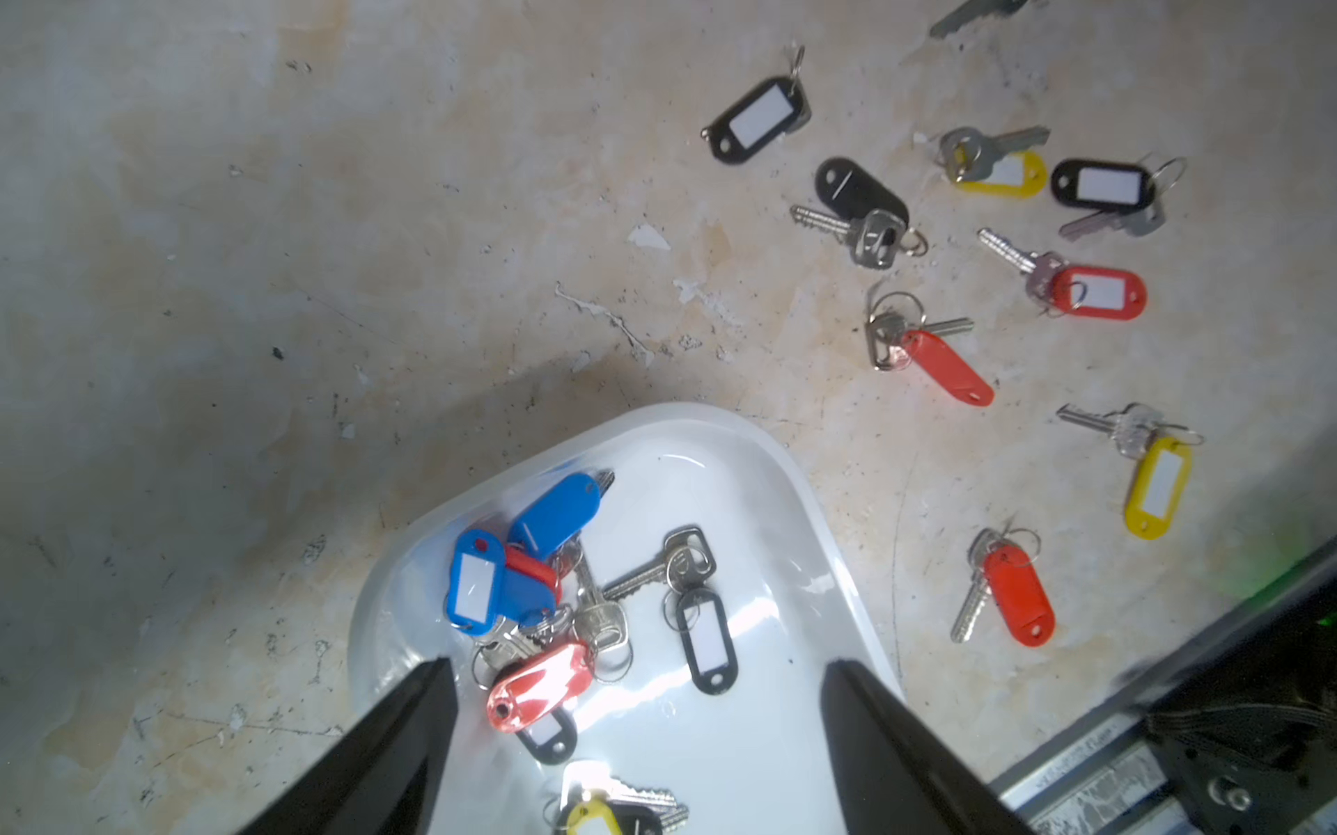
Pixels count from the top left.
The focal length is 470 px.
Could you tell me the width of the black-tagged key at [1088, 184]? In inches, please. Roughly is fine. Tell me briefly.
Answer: The true width of the black-tagged key at [1088, 184] is 1 inch.
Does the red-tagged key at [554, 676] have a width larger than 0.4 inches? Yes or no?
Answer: yes
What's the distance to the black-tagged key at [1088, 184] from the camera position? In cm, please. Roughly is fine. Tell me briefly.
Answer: The depth of the black-tagged key at [1088, 184] is 23 centimetres.
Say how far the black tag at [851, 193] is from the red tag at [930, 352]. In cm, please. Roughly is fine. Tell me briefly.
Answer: The distance from the black tag at [851, 193] to the red tag at [930, 352] is 8 centimetres.
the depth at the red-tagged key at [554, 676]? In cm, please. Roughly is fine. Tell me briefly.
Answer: Measured from the camera, the red-tagged key at [554, 676] is 21 centimetres away.
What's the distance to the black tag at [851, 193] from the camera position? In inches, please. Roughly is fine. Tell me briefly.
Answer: From the viewpoint of this photo, the black tag at [851, 193] is 9 inches away.
